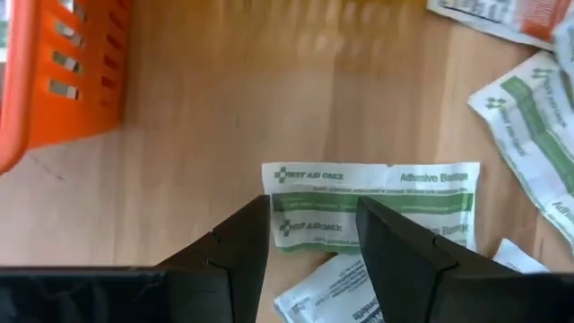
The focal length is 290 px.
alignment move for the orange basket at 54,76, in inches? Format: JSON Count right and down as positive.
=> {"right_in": -2.6, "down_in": -2.0}
